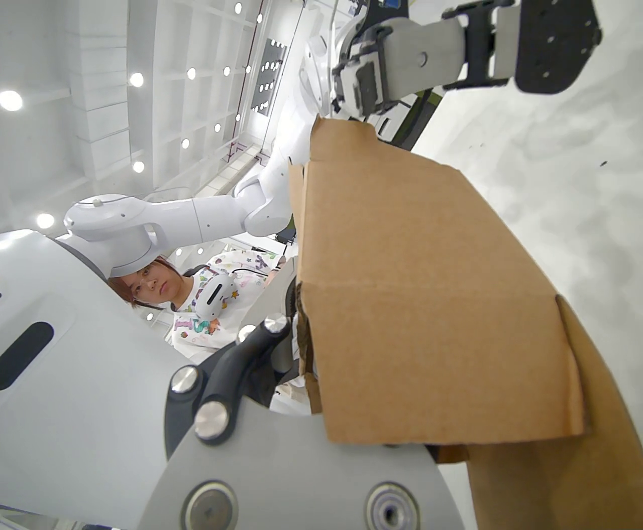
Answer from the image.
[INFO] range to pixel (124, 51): 370cm
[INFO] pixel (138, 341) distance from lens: 30cm
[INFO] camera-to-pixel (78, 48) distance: 313cm
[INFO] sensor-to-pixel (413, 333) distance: 6cm
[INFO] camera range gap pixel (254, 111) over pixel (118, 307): 605cm
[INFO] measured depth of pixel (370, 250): 8cm
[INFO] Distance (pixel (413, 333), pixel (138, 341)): 36cm
